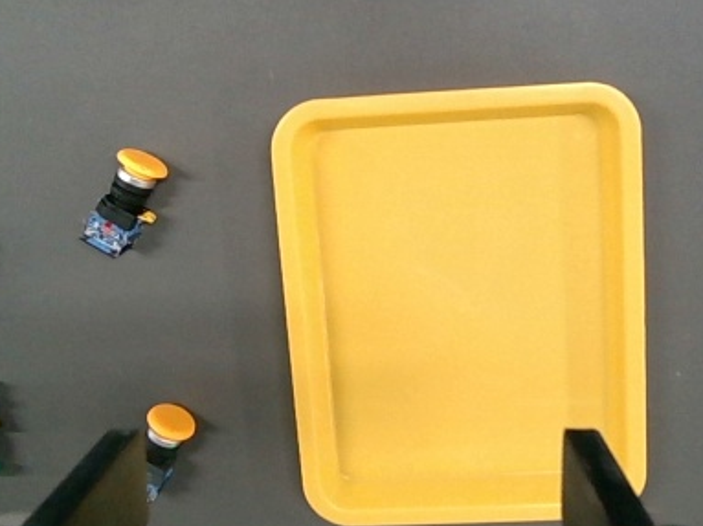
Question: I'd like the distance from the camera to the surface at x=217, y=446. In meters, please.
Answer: 0.612 m, roughly.

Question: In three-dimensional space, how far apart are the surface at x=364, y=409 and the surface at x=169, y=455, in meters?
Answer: Close to 0.161 m.

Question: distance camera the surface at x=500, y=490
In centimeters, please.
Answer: 57.6 cm.

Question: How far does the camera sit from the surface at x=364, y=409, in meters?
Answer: Depth: 0.586 m.

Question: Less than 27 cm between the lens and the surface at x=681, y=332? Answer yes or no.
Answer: No

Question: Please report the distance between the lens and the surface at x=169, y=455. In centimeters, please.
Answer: 59.4 cm or so.

